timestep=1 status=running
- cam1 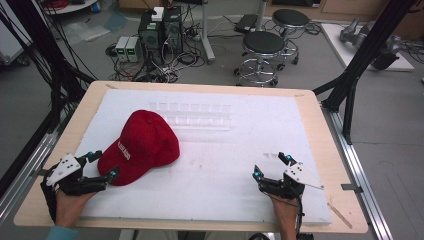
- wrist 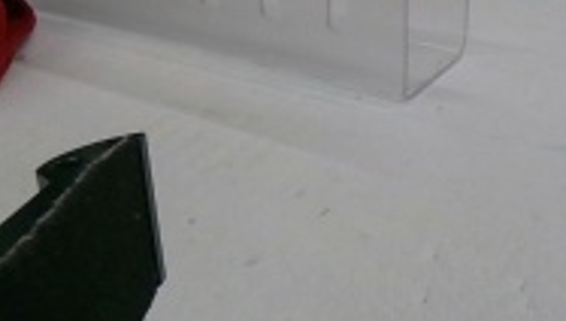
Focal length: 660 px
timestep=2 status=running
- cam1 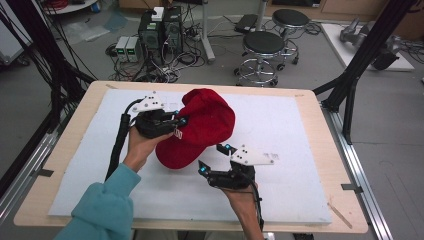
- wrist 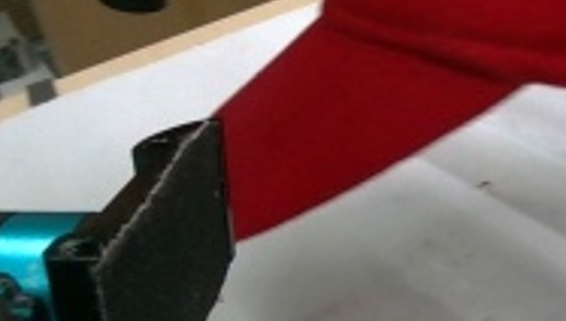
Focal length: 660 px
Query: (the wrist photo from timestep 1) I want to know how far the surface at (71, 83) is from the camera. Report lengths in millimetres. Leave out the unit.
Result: 337
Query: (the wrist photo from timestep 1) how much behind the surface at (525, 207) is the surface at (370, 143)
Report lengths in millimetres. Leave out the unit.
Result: 47
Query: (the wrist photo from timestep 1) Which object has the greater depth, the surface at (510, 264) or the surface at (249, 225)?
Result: surface at (249, 225)
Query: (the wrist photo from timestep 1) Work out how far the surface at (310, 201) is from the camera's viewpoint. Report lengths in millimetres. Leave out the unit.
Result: 230
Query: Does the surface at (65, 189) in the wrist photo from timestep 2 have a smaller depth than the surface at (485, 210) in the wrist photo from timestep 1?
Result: Nope
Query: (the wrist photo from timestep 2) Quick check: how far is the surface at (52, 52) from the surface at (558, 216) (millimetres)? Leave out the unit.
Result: 1855
